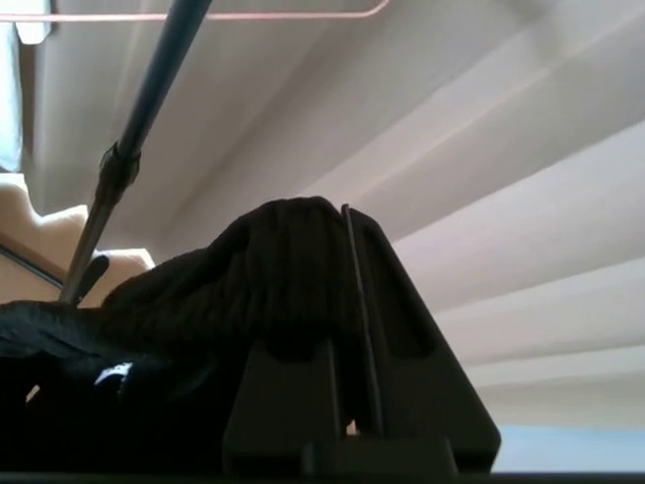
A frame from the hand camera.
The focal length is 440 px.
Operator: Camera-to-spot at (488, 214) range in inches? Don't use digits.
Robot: Twenty-three inches
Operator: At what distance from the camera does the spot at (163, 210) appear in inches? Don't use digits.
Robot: Thirty-seven inches
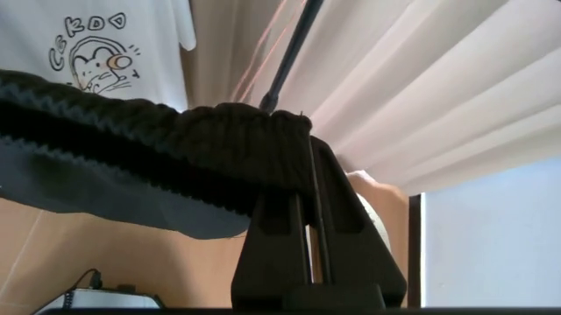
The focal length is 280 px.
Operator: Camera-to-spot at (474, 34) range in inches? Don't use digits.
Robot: Twenty-three inches
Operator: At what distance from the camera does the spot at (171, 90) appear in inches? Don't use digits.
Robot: Thirty-two inches
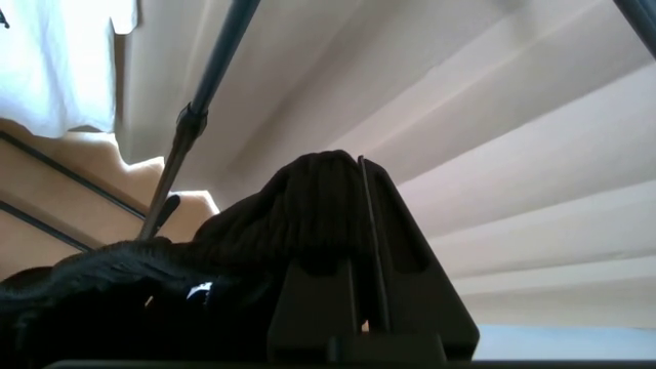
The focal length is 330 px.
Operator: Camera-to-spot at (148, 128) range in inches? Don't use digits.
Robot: Thirty-six inches
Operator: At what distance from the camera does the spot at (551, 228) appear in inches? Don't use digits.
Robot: Twenty-four inches
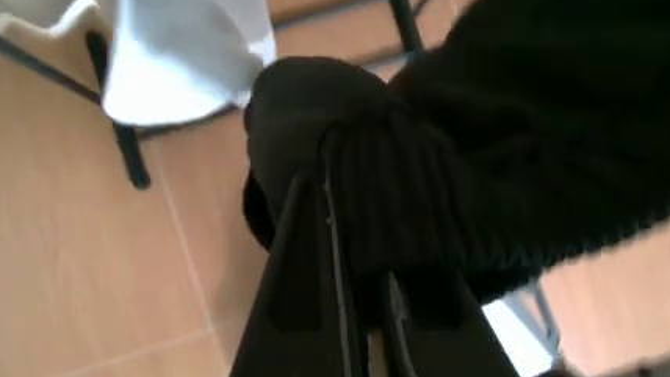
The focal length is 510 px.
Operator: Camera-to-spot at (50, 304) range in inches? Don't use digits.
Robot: Forty-seven inches
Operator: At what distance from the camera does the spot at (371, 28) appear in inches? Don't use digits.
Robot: Fifty inches
